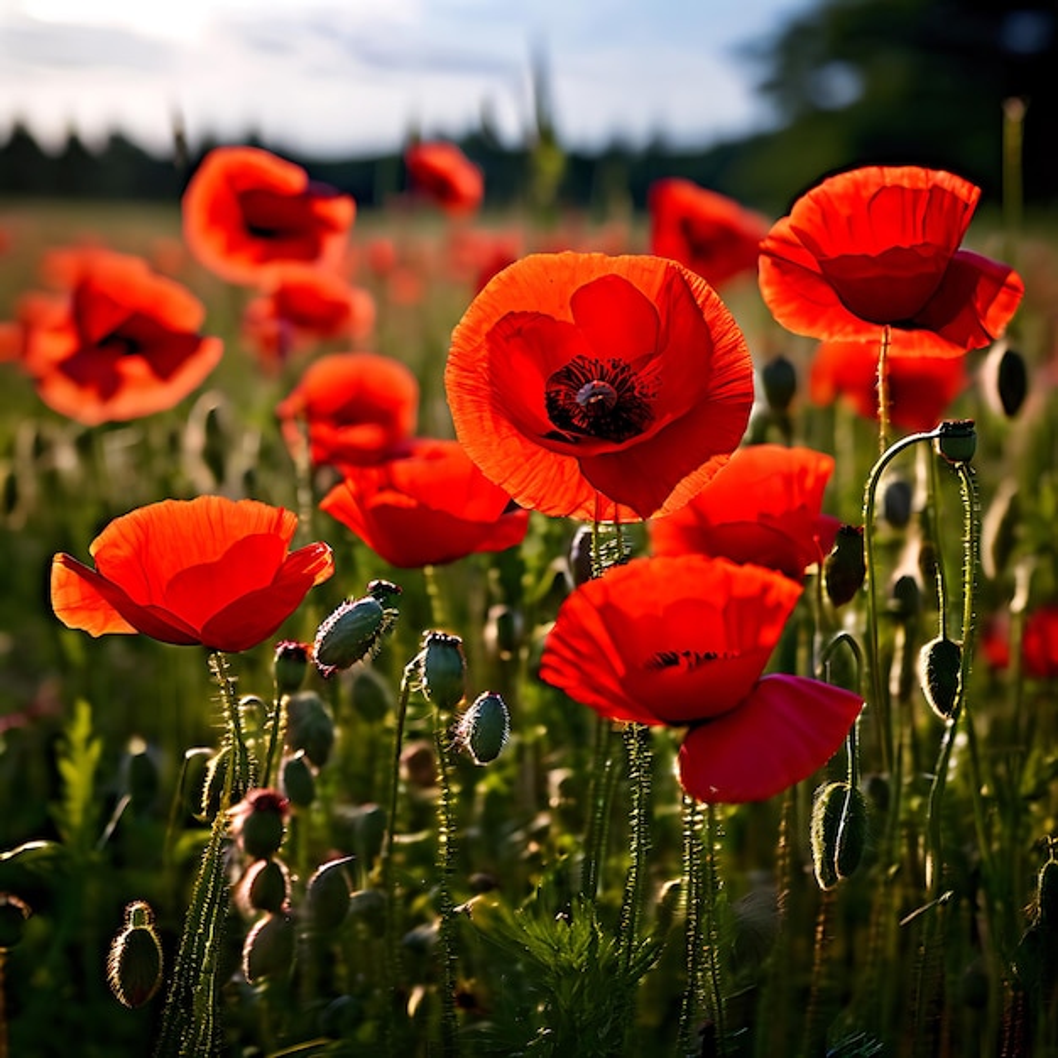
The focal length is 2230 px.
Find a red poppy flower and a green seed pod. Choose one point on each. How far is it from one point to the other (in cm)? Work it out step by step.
Red poppy flower: pixel (700, 670), depth ≈ 44.4 cm
Green seed pod: pixel (136, 957), depth ≈ 50.8 cm
Offset across the image ≈ 14.2 cm
Depth offset = 50.8 − 44.4 = 6.4 cm
Distance = √(offset across the image² + depth offset²) = √(14.2² + 6.4²) = 15.6 cm
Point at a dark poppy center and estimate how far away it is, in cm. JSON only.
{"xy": [599, 401], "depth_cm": 50.9}
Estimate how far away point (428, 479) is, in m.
0.558
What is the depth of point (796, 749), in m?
0.446
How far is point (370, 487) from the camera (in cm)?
56.0
